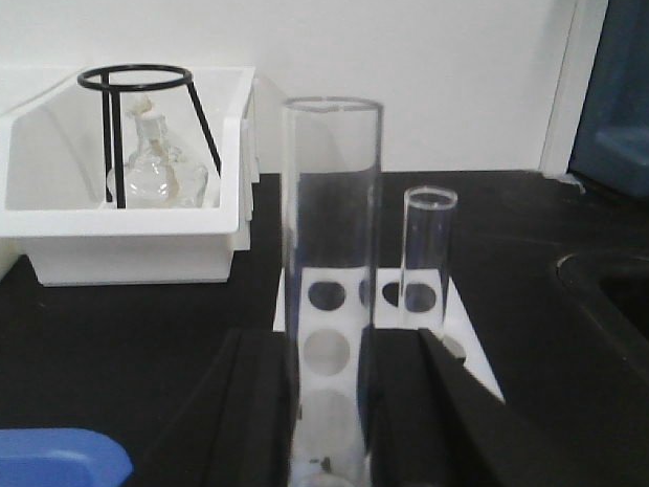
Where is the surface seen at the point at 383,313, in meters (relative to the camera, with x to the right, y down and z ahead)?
(0.023, 0.027, 0.202)

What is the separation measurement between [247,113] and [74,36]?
20.2 centimetres

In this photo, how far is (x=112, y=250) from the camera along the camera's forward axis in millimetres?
352

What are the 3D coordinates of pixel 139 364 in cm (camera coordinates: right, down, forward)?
(-10.6, 7.0, 30.1)

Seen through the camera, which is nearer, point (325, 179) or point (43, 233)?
point (325, 179)

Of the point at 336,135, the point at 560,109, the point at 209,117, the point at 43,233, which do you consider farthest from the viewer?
the point at 560,109

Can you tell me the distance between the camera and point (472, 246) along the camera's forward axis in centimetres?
42.8

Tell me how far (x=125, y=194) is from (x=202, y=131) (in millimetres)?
96

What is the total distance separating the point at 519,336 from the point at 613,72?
12.98 inches

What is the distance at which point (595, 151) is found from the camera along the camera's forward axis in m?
0.525

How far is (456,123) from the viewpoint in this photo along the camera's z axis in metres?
0.551

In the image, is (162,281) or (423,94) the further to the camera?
(423,94)

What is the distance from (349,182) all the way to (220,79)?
0.445m

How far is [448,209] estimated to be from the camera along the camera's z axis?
153mm

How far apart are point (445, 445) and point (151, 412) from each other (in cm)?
22.7

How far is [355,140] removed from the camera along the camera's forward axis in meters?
0.093

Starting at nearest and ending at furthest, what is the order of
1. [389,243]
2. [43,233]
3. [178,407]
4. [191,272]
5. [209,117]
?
[178,407], [43,233], [191,272], [389,243], [209,117]

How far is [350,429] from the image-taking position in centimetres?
10.9

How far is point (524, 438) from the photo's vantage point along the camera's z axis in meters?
0.073

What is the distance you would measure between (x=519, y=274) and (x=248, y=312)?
0.669 feet

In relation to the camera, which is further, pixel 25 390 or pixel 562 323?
pixel 562 323

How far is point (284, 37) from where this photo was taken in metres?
0.497

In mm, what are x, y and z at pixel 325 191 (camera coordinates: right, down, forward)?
(0, -10, 93)
